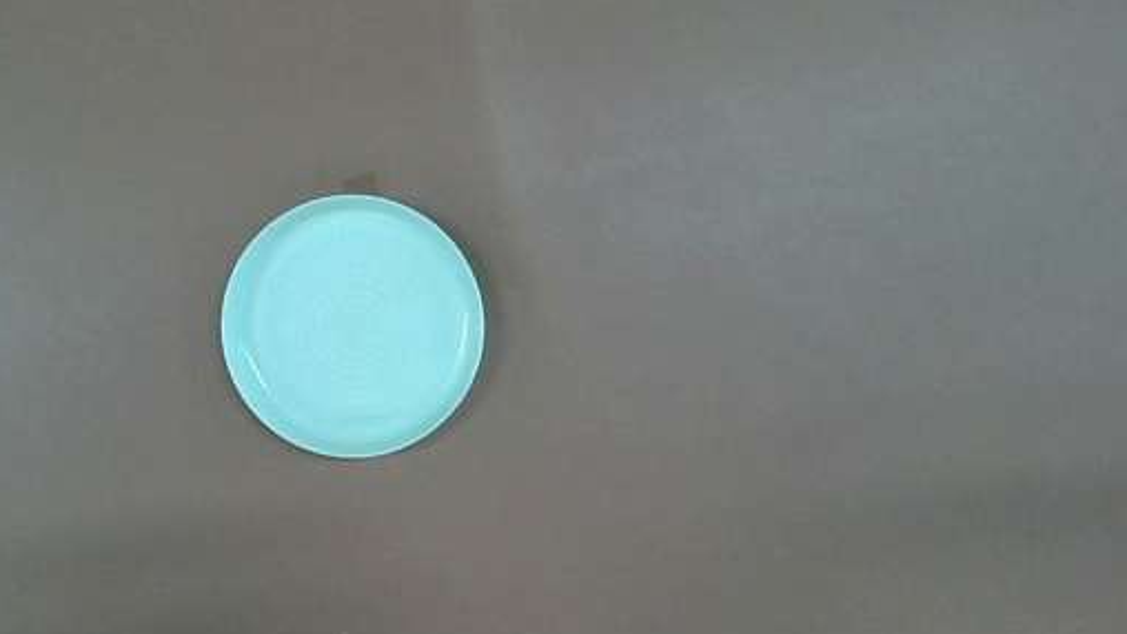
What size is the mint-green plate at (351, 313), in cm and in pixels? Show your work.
Real size ~ 18.7 cm
Edges: (353, 196), (353, 457)
Size in pixels = 457 - 196 = 261 px
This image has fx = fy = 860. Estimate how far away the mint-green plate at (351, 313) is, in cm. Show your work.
Distance from the camera = focal length * real size / size in pixels = 860 * 18.7 / 261 = 61.6 cm
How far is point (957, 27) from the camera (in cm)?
60.6
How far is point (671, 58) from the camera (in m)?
0.61
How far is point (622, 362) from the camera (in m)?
0.62
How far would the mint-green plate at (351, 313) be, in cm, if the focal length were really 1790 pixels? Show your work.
Distance from the camera = focal length * real size / size in pixels = 1790 * 18.7 / 261 = 128.2 cm
